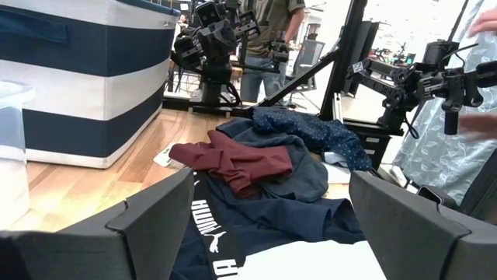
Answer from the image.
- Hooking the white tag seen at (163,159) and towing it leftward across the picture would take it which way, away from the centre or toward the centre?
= away from the centre
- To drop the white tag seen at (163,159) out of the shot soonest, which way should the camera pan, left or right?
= right
